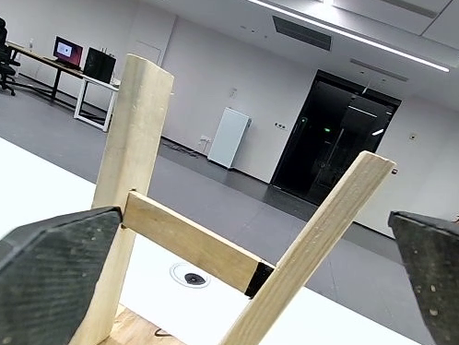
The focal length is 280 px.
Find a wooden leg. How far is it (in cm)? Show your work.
Pixel: (331, 220)
Endpoints: (274, 272), (298, 291)
Span in the image = sqrt((298 - 274)**2 + (291 - 272)**2) = 31 px
Real span ~ 1.8 cm
Depth = focal length * real span / span in the image = 280 * 1.8 / 31 = 16.3 cm
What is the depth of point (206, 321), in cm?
36.1
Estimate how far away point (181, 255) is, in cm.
19.8
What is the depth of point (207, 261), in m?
0.194
